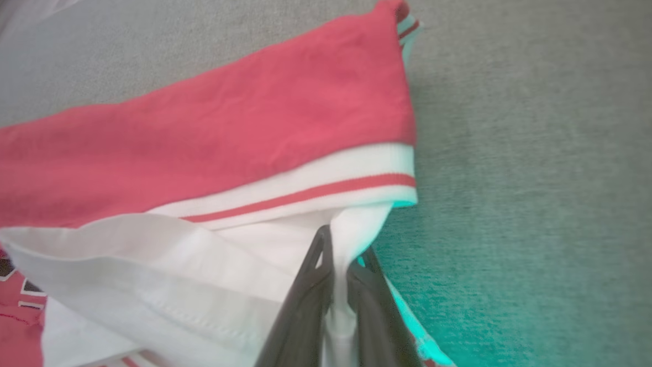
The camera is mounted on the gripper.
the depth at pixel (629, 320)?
~78 mm
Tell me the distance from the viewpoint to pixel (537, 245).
~93 mm
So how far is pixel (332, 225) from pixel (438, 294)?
~47 mm
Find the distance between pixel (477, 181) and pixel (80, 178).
~194 mm
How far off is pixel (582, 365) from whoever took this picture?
~77 mm
